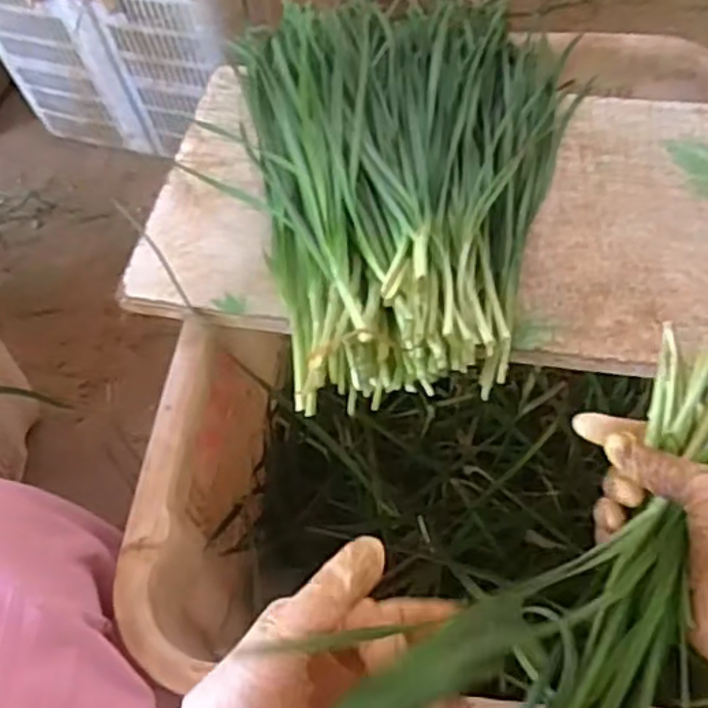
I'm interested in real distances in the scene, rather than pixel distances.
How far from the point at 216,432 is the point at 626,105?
487mm

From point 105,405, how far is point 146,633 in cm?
59.4

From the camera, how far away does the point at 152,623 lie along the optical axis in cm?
52.6

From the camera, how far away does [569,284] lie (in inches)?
25.08

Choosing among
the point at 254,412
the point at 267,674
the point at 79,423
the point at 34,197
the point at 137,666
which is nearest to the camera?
the point at 267,674

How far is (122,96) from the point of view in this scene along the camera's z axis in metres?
1.23

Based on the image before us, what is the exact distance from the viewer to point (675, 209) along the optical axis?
0.68 m

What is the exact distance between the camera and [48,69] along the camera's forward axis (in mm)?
1243

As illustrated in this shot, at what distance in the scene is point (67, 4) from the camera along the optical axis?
1.10 m

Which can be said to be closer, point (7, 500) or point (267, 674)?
point (267, 674)

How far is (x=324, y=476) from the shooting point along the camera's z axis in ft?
2.60

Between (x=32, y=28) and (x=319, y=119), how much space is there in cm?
73.5

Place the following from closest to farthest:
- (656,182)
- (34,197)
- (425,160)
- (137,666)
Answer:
(137,666)
(425,160)
(656,182)
(34,197)

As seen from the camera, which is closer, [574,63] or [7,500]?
[7,500]

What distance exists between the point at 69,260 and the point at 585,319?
0.89m

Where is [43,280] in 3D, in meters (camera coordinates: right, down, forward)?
(-0.477, -0.112, 1.230)

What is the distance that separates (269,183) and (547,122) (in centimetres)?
26.8

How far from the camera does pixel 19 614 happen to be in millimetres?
475

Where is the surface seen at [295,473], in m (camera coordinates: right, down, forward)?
(-0.059, 0.122, 0.805)

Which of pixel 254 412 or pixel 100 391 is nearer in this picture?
pixel 254 412

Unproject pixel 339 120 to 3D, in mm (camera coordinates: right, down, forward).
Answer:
(-11, -189, 644)

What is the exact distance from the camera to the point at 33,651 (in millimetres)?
466

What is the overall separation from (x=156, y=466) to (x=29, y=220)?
2.795ft
